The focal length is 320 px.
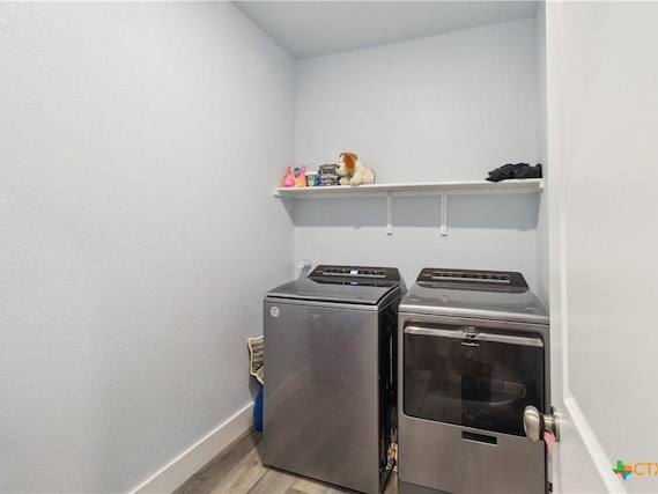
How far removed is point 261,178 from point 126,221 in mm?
1000

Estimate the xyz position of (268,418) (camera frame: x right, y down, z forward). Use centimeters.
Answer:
(-33, 94, 178)

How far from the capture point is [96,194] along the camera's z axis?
1.29m

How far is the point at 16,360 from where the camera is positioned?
1.06 m

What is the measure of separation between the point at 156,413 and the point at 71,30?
160 centimetres

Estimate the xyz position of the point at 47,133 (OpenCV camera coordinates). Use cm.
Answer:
(-96, -39, 114)

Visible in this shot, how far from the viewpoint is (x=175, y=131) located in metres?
1.61

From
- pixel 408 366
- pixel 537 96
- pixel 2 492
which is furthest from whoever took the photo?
pixel 537 96

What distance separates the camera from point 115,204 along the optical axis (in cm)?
135

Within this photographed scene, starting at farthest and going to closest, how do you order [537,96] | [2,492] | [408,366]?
1. [537,96]
2. [408,366]
3. [2,492]

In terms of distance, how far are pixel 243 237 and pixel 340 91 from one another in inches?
54.4

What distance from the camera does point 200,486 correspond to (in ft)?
5.37

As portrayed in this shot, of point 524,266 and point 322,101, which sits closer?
point 524,266

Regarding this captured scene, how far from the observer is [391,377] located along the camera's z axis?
1.77 meters

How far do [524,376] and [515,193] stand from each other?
1.19m

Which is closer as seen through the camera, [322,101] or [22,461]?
[22,461]

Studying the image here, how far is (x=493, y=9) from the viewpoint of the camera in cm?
193

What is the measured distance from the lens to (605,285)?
1.33 feet

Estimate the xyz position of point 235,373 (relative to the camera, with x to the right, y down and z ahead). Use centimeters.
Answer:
(-58, 78, 201)

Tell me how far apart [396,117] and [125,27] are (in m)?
1.65

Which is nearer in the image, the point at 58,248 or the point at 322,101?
the point at 58,248

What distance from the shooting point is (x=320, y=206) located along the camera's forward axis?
2571 millimetres

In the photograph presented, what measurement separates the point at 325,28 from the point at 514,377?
2364 millimetres
